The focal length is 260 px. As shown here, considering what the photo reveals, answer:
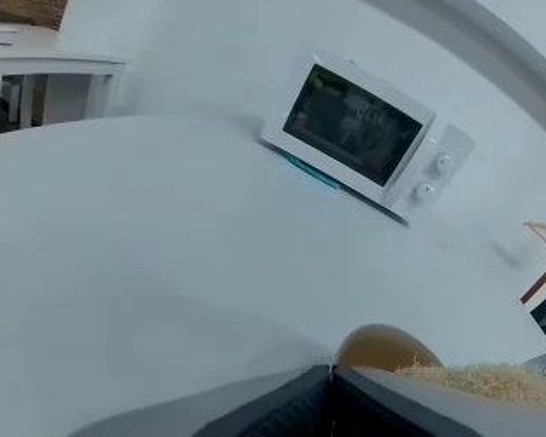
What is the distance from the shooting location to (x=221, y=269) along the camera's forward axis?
0.731ft

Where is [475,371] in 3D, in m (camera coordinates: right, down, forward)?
(0.100, 0.079, 0.094)

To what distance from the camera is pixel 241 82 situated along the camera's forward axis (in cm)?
101.9

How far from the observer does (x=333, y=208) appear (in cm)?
45.9

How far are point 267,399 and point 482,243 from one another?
1.218 metres

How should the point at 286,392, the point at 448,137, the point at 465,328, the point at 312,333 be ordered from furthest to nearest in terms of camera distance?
the point at 448,137 → the point at 465,328 → the point at 312,333 → the point at 286,392

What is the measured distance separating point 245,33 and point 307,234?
991mm

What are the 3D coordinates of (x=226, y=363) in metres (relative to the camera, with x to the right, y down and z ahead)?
(-0.032, 0.089, 0.150)

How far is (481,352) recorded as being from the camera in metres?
0.243

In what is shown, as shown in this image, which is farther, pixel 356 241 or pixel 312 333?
pixel 356 241

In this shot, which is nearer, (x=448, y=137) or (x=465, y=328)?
(x=465, y=328)

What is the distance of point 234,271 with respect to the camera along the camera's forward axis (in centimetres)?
22.8

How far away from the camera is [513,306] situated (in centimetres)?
43.9

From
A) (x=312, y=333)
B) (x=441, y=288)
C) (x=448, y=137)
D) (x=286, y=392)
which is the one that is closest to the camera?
(x=286, y=392)

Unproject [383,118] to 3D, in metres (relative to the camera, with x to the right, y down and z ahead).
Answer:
(0.225, -0.214, 0.500)

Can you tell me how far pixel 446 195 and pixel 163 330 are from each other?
1.069 meters

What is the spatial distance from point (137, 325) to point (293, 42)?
1066 millimetres

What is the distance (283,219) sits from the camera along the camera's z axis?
0.348m

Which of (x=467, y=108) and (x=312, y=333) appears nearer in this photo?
(x=312, y=333)

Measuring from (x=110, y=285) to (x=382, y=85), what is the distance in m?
0.554

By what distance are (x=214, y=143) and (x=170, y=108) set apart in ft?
2.712

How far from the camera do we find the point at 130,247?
0.203 meters

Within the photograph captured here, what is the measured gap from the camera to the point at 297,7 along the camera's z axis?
2.834ft
